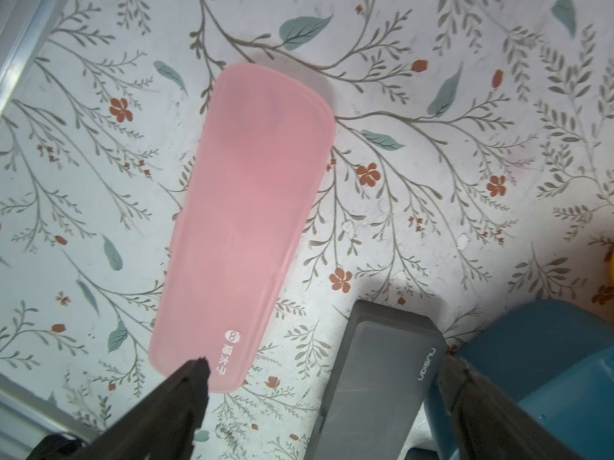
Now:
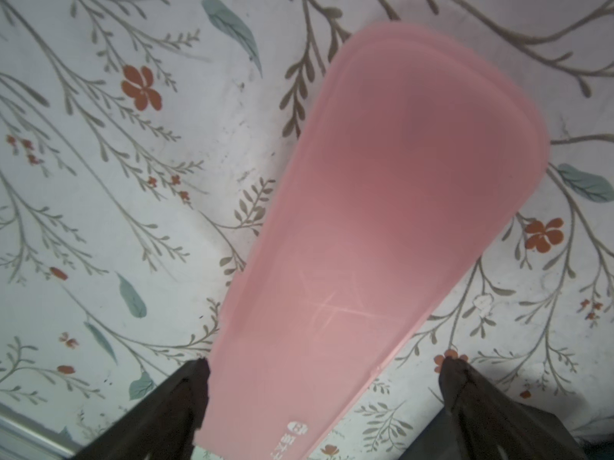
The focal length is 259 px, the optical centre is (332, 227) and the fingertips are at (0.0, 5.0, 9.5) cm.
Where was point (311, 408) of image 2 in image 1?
[240, 316]
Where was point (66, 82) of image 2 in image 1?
[77, 110]
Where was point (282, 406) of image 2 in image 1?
[219, 317]
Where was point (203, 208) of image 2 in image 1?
[159, 179]
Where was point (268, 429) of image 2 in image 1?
[211, 341]
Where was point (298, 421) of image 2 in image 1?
[232, 329]
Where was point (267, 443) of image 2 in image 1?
[212, 356]
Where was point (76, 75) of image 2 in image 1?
[83, 106]
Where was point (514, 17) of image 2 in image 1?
[312, 58]
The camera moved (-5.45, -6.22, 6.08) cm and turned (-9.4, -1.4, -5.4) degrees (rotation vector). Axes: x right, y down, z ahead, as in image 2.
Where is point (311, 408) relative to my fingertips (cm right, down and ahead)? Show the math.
Same point in image 1: (240, 316)
Lens distortion: small
Corrected for the turn = (240, 316) rotated by (9.4, 1.4, 5.4) degrees = (245, 262)
Parallax in y = 262 - 408 = -146 px
Pixels from centre = 262 - 227 = 35 px
Depth = (focal length * move down - pixels from centre * move ahead) / parallax = (259 * (-6.22) - 35 * 6.08) / (-146) = (-1610.98 - 212.8) / (-146) = -1823.78 / (-146) = 12.5 cm
Right of the camera ~ -1.0 cm
Down from the camera ~ 8.2 cm
Offset = (right, down, depth) - fingertips = (-1.0, 8.2, 12.5) - (0.0, 5.0, 9.5) = (-1.0, 3.2, 3.0) cm
Between the fingers? no
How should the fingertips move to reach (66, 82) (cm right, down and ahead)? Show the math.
Same point in image 1: (77, 110)
Lens distortion: small, but non-square pixels can throw off triangulation
Estimated depth ~ 9.4 cm
Right of the camera ~ -9.7 cm
Down from the camera ~ -5.0 cm
Offset = (right, down, depth) - fingertips = (-9.7, -5.0, 9.4) - (0.0, 5.0, 9.5) = (-9.7, -10.0, -0.1) cm
Between the fingers? no
